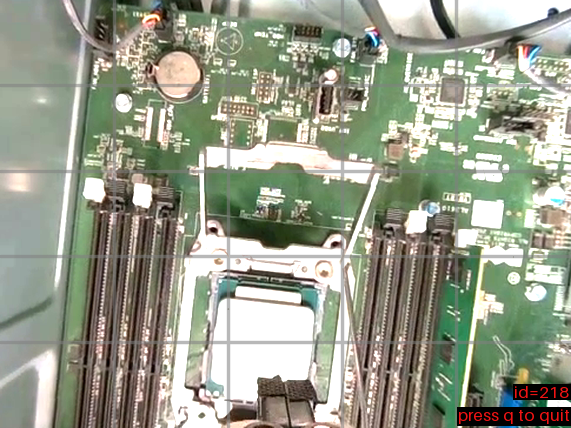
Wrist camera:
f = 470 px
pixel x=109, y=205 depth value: 197 millimeters.
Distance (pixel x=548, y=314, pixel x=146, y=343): 183 millimeters.
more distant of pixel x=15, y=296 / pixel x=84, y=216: Pixel x=84, y=216.
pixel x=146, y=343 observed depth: 206 millimeters.
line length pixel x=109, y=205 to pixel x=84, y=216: 17 millimeters.
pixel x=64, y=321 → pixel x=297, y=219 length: 116 millimeters.
